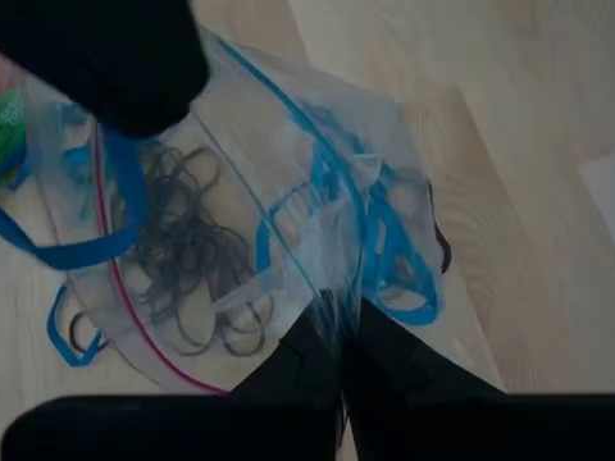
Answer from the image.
(1) Determine whether the surface at (x=405, y=32) is positioned at a distance of less than 65 cm from the camera.
Options: No | Yes
Solution: Yes
(2) Does the surface at (x=164, y=269) appear closer to the camera than the surface at (x=572, y=304) in this picture?
Options: No | Yes
Solution: No
(3) depth from camera for the surface at (x=508, y=246)
Options: 42 cm | 24 cm
Solution: 24 cm
(4) Which lies at the greater depth: the surface at (x=255, y=334) or the surface at (x=399, y=388)?
Options: the surface at (x=399, y=388) | the surface at (x=255, y=334)
Solution: the surface at (x=255, y=334)
(5) Distance between the surface at (x=255, y=334) and the surface at (x=572, y=304) please
Options: 12 cm | 18 cm
Solution: 18 cm
(6) How far is the surface at (x=245, y=174) from where the picture was taken?
Options: 15 cm | 28 cm | 4 cm | 8 cm
Solution: 28 cm
(7) Find the distance between the surface at (x=245, y=174) and the surface at (x=405, y=32).
Options: 15 cm | 9 cm
Solution: 15 cm
(8) How far apart, point to point, are the surface at (x=399, y=388) and the surface at (x=508, y=246)?
Options: 21 cm | 38 cm | 69 cm
Solution: 21 cm
